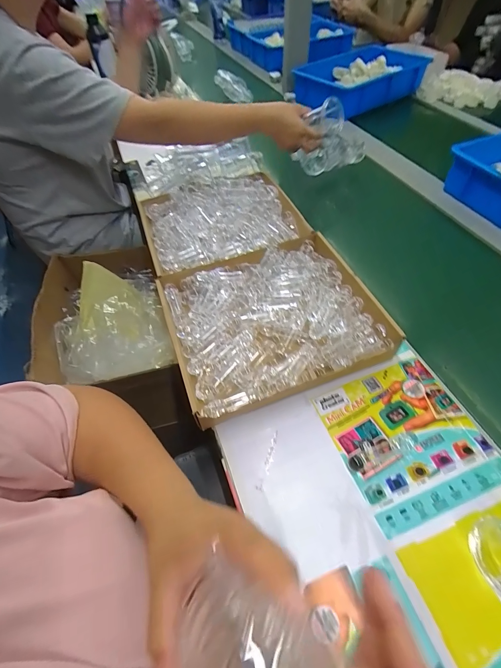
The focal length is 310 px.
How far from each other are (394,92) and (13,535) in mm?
1488

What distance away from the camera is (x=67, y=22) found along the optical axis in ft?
6.016

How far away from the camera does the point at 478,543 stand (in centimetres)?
34.1

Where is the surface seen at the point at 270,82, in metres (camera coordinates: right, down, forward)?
(0.083, -1.065, 1.366)

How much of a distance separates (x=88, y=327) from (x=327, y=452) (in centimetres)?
68.1

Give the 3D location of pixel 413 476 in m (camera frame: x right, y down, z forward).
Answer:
(0.204, 0.178, 0.387)

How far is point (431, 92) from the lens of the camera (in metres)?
1.175

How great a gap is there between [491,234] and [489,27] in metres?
1.259

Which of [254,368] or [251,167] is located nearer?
[254,368]

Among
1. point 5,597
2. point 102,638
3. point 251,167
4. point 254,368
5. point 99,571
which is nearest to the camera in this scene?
point 5,597

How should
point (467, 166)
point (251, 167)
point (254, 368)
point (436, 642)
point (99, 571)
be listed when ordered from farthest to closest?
1. point (251, 167)
2. point (467, 166)
3. point (254, 368)
4. point (436, 642)
5. point (99, 571)

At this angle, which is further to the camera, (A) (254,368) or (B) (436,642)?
(A) (254,368)

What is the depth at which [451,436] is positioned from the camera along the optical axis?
1.349 ft

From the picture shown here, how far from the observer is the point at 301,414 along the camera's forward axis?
0.435 metres

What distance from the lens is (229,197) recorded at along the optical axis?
2.203 feet

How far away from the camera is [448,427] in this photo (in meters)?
0.418

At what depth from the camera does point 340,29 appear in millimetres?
1480

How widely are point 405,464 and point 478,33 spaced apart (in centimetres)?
191.0

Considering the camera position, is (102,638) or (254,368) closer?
(102,638)

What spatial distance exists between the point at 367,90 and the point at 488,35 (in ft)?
2.732

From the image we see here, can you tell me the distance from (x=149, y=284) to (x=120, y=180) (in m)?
0.471

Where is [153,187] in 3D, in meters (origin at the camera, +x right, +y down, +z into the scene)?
(-0.236, -0.354, 0.767)

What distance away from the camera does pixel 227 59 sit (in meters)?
1.561
